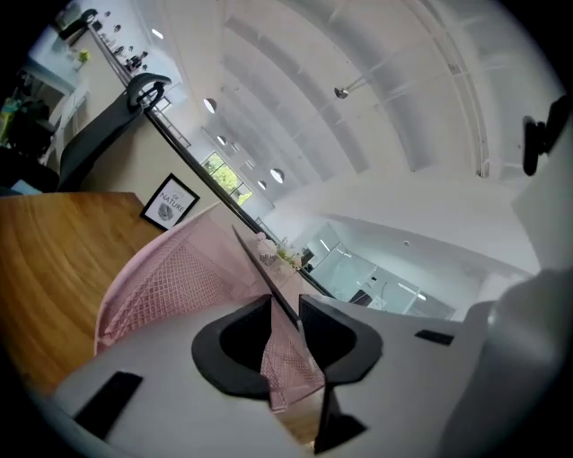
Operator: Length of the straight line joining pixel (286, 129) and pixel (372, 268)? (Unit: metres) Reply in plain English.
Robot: Roughly 4.75 m in a straight line.
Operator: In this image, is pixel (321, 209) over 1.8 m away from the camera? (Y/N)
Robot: Y.
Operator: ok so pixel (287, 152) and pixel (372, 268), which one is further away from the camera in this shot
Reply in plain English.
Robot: Pixel (287, 152) is further away.
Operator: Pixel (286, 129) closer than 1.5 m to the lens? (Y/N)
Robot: N.
